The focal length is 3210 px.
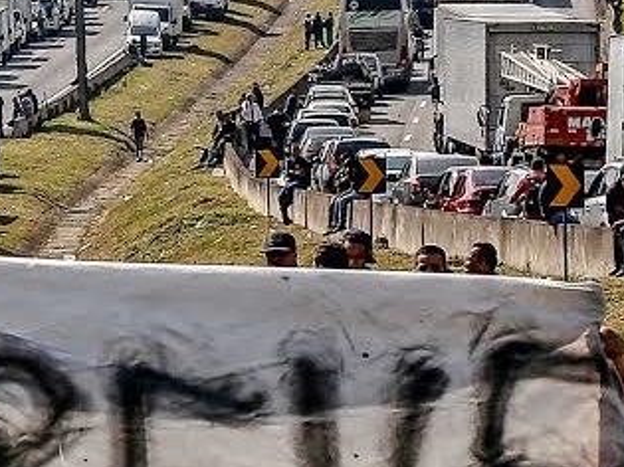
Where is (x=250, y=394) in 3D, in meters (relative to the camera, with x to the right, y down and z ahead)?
(-0.12, 0.33, 6.47)

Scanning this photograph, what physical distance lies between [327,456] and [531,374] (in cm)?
44

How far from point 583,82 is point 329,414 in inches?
1995

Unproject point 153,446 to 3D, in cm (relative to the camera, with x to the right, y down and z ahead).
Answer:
(-32, 43, 646)

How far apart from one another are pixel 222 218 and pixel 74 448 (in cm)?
4232

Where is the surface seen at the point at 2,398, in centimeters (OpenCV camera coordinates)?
(-62, 33, 646)

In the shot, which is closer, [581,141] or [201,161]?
[581,141]

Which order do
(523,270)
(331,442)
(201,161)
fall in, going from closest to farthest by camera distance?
1. (331,442)
2. (523,270)
3. (201,161)

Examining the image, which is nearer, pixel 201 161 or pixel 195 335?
pixel 195 335

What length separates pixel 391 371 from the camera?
21.2ft

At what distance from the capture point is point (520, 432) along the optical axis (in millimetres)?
6448

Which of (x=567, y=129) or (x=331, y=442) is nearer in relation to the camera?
(x=331, y=442)

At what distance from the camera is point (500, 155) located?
195ft

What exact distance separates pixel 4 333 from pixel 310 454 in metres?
0.66

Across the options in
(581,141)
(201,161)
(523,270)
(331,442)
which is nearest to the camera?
(331,442)

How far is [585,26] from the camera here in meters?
65.7

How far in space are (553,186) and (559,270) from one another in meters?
1.62

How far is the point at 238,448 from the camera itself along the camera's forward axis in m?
6.46

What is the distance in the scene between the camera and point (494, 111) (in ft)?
204

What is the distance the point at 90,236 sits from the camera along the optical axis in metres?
53.8

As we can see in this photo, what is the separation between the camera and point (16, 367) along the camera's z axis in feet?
21.2

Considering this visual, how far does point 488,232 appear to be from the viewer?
1468 inches

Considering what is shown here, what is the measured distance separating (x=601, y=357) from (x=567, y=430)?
16cm
